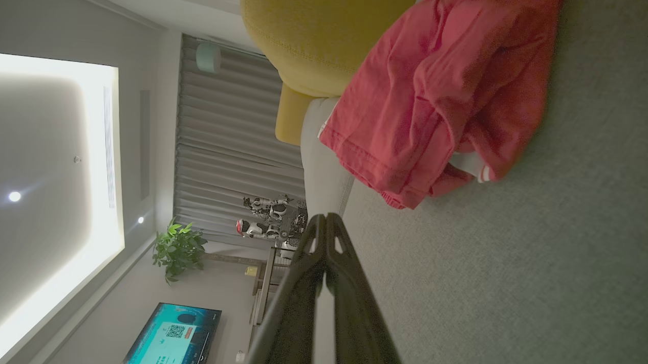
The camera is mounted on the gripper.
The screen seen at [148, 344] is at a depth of 2.31 meters.
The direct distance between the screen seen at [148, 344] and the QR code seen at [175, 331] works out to 0.26 meters.
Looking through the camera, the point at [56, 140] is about 2.09 meters away.
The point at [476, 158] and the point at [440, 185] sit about 0.03 meters from each other.
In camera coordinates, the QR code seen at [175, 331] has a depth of 2.51 meters.
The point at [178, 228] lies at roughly 3.51 meters from the camera.
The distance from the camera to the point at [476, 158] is 0.17 meters.
